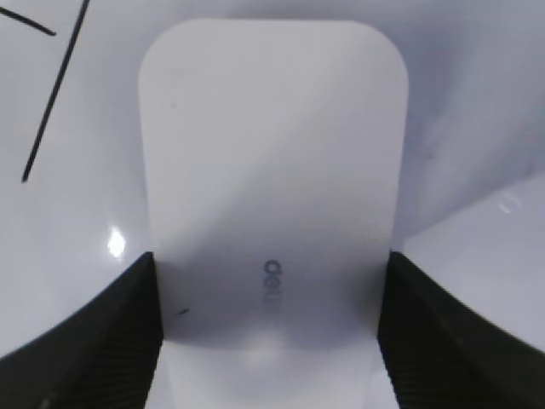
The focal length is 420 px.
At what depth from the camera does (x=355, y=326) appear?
11.6 centimetres

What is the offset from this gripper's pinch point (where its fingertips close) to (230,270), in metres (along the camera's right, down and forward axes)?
(-0.010, -0.004, -0.013)

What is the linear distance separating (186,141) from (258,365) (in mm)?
67

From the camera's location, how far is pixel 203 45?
0.298ft

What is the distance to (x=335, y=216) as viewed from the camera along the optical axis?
0.104 m

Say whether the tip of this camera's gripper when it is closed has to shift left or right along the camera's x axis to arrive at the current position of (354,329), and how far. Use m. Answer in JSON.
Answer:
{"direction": "right", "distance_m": 0.023}

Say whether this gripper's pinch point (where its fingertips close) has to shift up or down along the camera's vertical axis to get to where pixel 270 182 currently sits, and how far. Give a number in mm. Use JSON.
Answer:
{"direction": "up", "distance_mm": 27}

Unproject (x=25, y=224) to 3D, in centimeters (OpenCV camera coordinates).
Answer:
(-8.8, 1.3, 14.9)

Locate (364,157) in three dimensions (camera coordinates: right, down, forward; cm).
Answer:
(2.1, -0.8, 9.9)

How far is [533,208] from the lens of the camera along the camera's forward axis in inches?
5.47

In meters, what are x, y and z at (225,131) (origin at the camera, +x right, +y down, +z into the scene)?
(-0.011, -0.013, 0.097)

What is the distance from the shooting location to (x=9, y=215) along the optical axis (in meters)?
0.147

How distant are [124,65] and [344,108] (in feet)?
0.231

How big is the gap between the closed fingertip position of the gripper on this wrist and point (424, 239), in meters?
0.059

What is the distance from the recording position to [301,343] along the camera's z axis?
11.7 centimetres

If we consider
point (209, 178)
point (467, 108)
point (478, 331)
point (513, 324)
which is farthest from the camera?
point (513, 324)

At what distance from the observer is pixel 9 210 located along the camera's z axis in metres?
0.146

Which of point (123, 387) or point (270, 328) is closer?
point (123, 387)

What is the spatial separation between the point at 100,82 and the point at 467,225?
0.127 m

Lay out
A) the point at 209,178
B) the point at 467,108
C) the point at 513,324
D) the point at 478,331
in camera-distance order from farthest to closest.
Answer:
the point at 513,324 → the point at 467,108 → the point at 209,178 → the point at 478,331

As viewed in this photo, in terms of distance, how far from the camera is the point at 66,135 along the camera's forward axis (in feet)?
0.443

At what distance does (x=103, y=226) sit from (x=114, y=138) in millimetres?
33

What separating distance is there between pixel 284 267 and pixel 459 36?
0.264ft

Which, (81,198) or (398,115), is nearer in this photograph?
(398,115)

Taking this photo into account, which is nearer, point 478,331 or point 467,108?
point 478,331

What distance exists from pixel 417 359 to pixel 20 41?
0.447 ft

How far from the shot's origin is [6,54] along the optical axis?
12.5 centimetres
